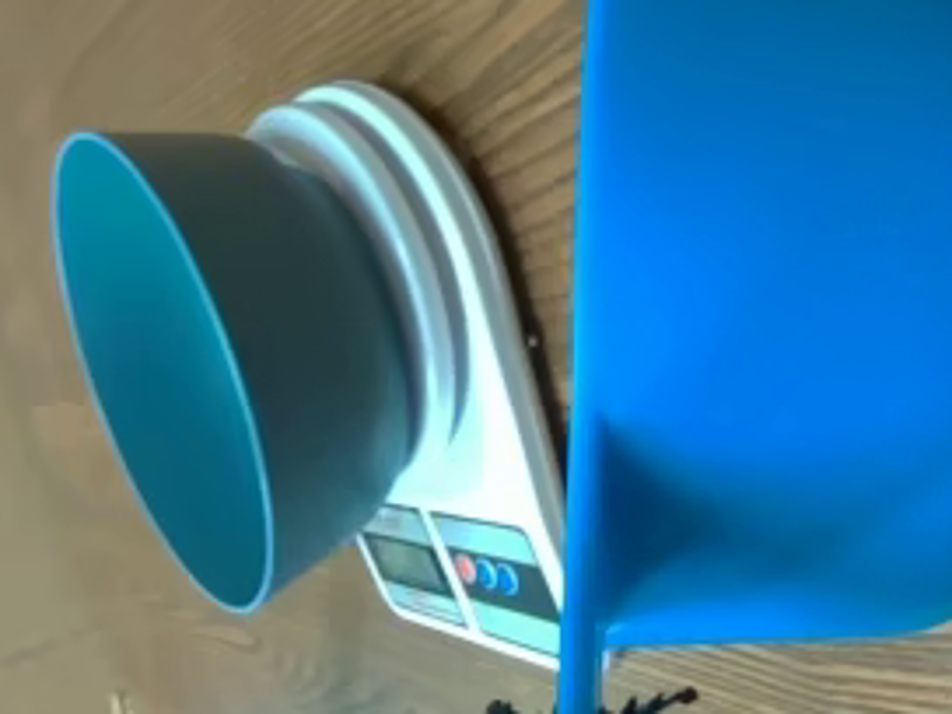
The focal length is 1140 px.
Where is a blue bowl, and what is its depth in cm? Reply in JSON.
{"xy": [232, 313], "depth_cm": 31.2}
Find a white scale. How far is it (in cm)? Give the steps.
Location: (463, 533)
Opposite edges: (346, 83), (497, 647)
Span in pixels = √((497 − 346)² + (647 − 83)²) = 584 px
Physical span ≈ 21.5 cm
Depth = focal length × physical span ÷ span in pixels = 1140 × 21.5 ÷ 584 = 42.0 cm
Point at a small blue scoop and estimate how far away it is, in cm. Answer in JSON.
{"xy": [831, 173], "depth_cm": 10.0}
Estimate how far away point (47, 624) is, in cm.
108.9
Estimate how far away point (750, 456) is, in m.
0.099
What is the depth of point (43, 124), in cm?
75.4
